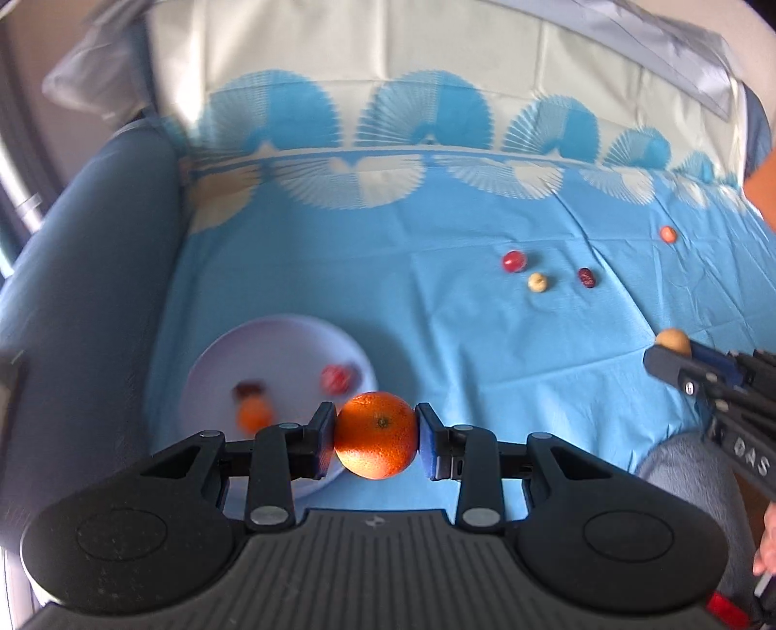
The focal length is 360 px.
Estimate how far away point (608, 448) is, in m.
0.322
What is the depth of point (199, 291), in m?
0.444
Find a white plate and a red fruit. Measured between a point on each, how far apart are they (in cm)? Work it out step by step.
White plate: pixel (272, 349), depth ≈ 38.5 cm
Red fruit: pixel (337, 378), depth ≈ 35.3 cm
Gap across the image ≈ 8.1 cm
Depth gap = 38.5 − 35.3 = 3.2 cm
Straight-line distance = √(gap across the image² + depth gap²) = √(8.1² + 3.2²) = 8.7 cm
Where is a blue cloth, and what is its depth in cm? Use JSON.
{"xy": [437, 315], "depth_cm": 43.4}
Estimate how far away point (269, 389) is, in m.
0.360
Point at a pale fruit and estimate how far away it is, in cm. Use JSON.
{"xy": [537, 282], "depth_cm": 44.6}
